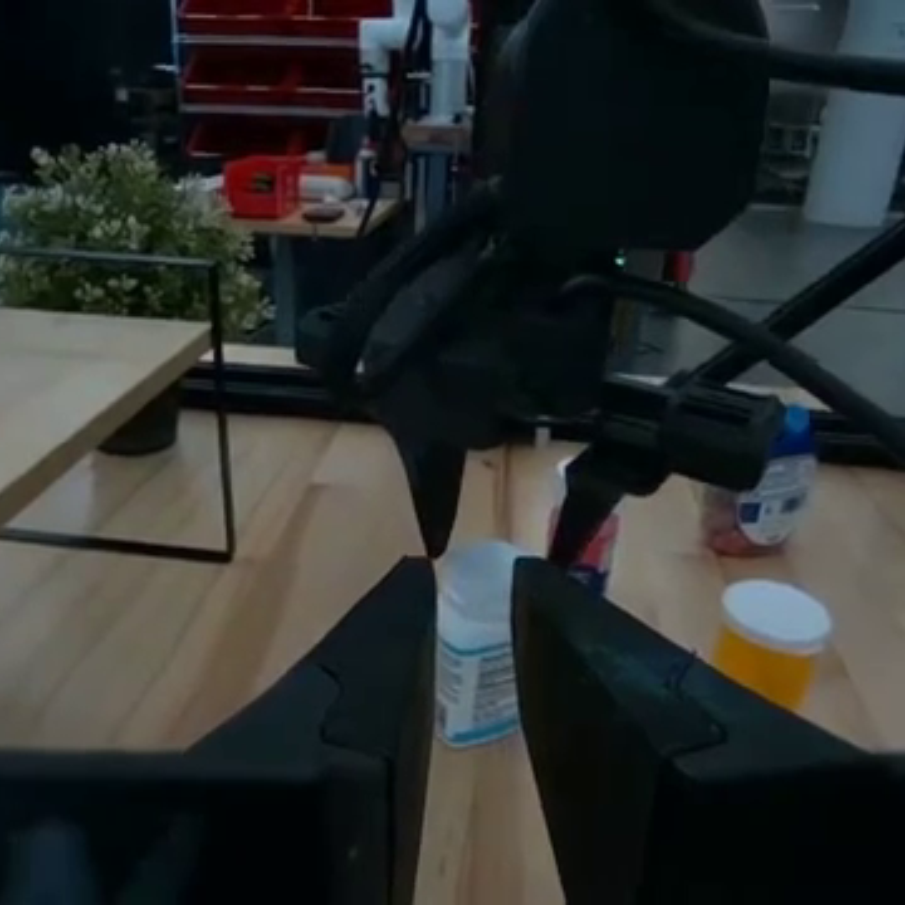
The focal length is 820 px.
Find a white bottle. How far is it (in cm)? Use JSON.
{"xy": [476, 695], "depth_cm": 34.7}
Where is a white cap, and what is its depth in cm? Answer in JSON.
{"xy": [778, 617], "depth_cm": 35.1}
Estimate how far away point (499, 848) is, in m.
0.318
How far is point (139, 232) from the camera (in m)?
0.522
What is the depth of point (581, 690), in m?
0.078
